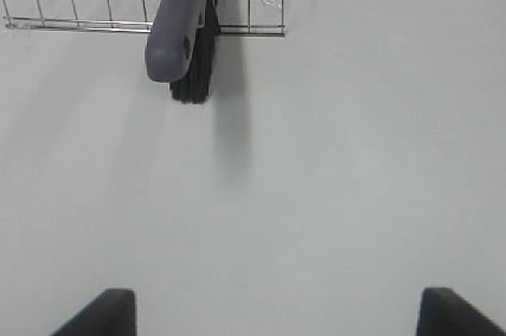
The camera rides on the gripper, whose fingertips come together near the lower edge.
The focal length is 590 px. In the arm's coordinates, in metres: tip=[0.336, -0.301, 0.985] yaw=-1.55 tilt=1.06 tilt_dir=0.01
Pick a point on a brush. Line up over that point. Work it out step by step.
Brush: pixel (184, 8)
Spot straight below the gripper: below the picture
Gap right in the picture ≈ -0.056 m
Gap up in the picture ≈ 0.318 m
Picture right, in the arm's axes = (cos(yaw), sin(yaw)) = (cos(-1.55), sin(-1.55)) = (0.021, -1.000)
Picture up, in the arm's axes = (-sin(yaw), cos(yaw)) = (1.000, 0.021)
Move = gap right × picture right + gap up × picture up = -0.056 × (0.021, -1.000) + 0.318 × (1.000, 0.021) = (0.317, 0.063) m
Goal = tip + move = (0.336, -0.301) + (0.317, 0.063) = (0.653, -0.238) m
Distance to move = √(0.317² + 0.063²) = 0.323 m
Lined up already (within 0.02 m)? 0.323 ≥ 0.02, so no
